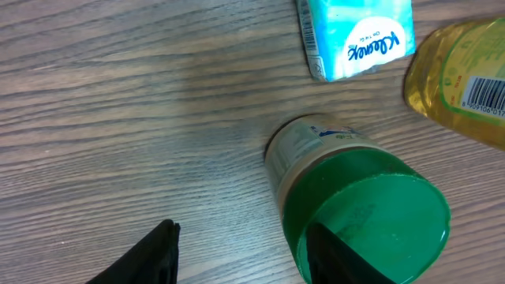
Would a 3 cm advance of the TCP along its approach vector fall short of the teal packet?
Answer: Yes
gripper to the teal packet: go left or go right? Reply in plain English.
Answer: Right.
